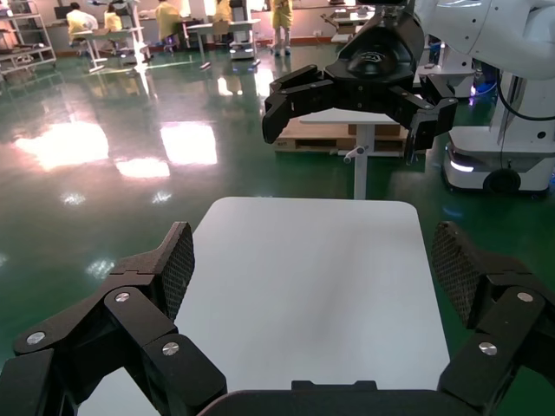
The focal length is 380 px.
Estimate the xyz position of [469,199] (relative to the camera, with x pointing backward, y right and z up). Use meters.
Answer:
(-1.763, 0.907, 0.039)

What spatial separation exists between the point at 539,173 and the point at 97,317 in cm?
204.0

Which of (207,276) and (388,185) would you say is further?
(388,185)

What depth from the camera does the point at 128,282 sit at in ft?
0.383

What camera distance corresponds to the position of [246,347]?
61.2 centimetres

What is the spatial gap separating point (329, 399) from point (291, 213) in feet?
2.845

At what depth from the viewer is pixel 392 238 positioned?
86.3cm

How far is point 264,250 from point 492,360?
0.744 meters

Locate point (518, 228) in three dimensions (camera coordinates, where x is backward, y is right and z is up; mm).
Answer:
(-1568, 1017, -86)

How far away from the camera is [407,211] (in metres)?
0.961

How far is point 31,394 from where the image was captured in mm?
76

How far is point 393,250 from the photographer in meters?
0.828

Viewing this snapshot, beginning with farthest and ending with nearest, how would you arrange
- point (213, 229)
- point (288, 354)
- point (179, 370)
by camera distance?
point (213, 229)
point (288, 354)
point (179, 370)

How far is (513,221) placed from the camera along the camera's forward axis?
1.616 m

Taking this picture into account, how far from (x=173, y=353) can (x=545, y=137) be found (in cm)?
200.5

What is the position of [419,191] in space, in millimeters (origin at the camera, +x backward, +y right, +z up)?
(-1844, 697, 79)

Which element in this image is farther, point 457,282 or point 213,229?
point 213,229

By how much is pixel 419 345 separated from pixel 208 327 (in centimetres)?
35.7

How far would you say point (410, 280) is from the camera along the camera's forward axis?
750mm

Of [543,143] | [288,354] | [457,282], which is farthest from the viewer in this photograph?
[543,143]

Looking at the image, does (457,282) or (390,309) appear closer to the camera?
(457,282)

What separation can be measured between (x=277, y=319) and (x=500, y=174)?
1.540 meters

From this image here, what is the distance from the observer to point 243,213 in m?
0.931
